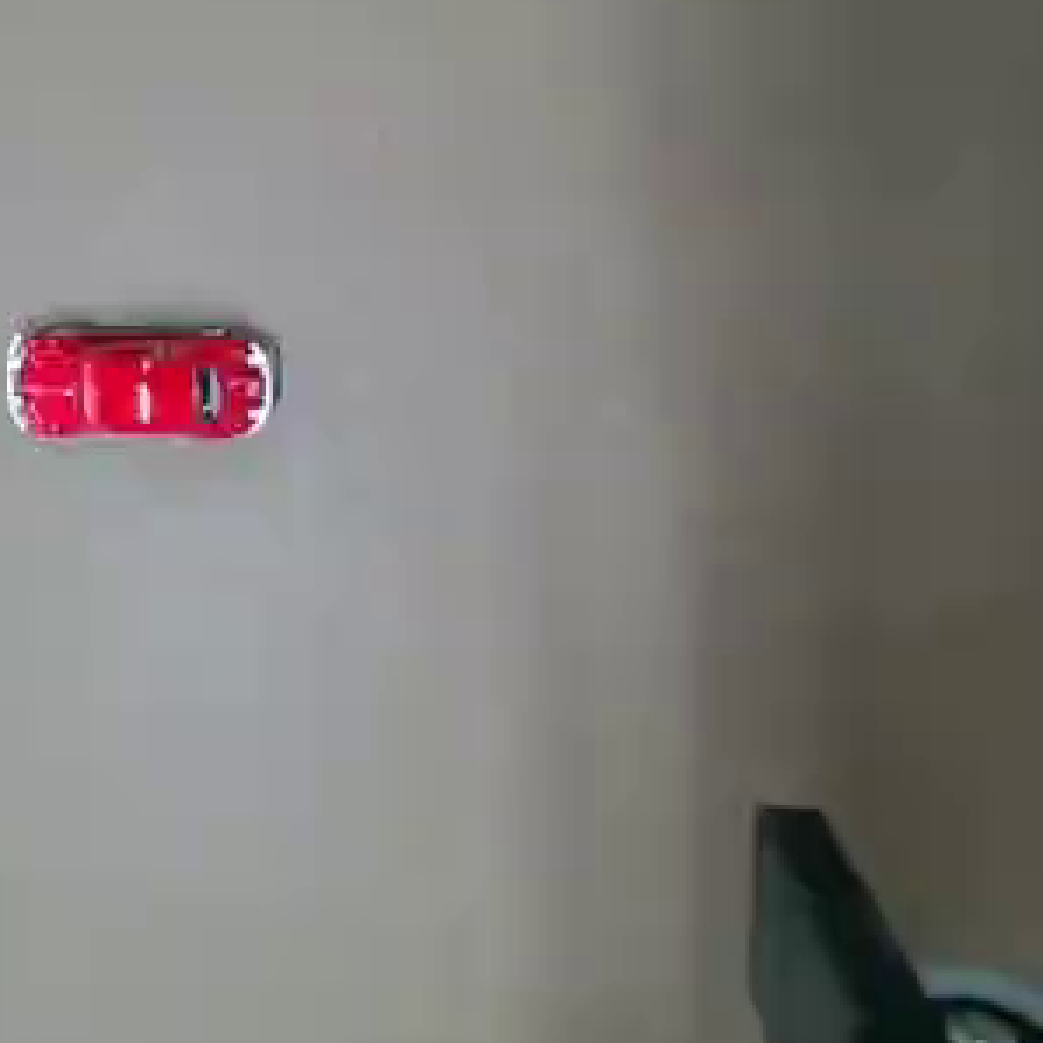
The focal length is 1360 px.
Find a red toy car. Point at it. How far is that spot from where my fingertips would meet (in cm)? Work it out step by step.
Where the fingertips would meet: pixel (361, 827), depth ≈ 15.6 cm
Red toy car: pixel (145, 383), depth ≈ 58.2 cm
Ahead = object depth − fingertip depth = 58.2 − 15.6 = 42.6 cm
Right of the fingertips ≈ -11.5 cm
Down from the fingertips ≈ -5.2 cm
Total distance = √(ahead² + right² + down²) = √(42.6² + (-11.5)² + (-5.2)²) = 44.4 cm
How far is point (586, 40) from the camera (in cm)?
57.6
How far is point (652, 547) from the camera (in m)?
0.616
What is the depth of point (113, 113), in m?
0.588
